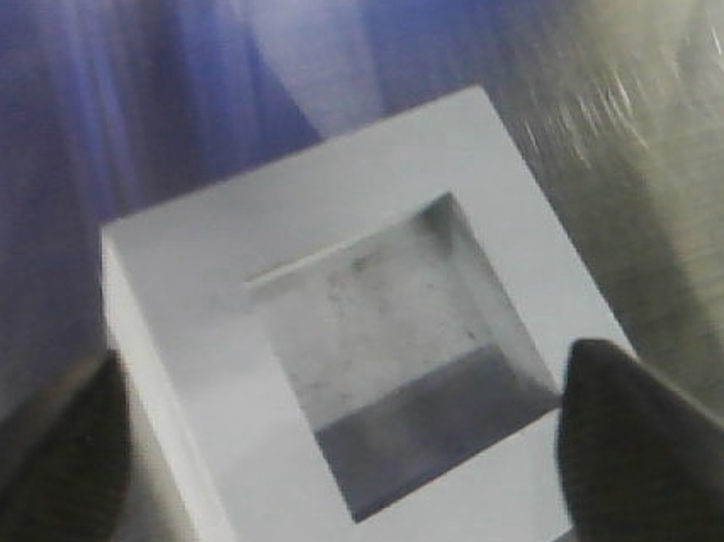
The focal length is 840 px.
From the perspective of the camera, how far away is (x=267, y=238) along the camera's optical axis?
6.91 inches

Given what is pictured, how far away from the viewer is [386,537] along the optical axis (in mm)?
169

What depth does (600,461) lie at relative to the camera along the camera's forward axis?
11.7 centimetres

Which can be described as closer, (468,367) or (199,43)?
(468,367)

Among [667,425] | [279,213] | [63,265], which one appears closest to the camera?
[667,425]

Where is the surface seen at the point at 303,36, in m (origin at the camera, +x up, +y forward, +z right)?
(0.080, 0.283, -0.020)

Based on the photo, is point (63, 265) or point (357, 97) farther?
point (357, 97)

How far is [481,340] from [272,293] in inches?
1.93

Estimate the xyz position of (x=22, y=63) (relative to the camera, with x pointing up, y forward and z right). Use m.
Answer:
(0.062, 0.248, -0.102)

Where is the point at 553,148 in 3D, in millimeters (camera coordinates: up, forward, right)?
(43, 297, 68)

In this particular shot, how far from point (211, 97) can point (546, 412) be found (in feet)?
0.473

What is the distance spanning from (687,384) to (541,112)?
104 millimetres

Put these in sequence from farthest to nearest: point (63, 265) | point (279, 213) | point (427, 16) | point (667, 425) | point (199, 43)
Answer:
point (427, 16)
point (199, 43)
point (63, 265)
point (279, 213)
point (667, 425)

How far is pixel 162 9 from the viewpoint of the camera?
0.881 feet

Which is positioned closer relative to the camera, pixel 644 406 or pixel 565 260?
pixel 644 406

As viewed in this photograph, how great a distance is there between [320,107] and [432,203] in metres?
0.093

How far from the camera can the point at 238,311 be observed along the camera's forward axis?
0.169 meters

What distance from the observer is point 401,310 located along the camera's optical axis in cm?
19.4

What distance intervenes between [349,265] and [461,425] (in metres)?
0.043

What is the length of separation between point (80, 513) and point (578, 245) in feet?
0.697

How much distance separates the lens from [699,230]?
12.02 inches

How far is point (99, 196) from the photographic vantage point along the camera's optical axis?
243 millimetres

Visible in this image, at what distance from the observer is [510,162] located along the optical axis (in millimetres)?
200
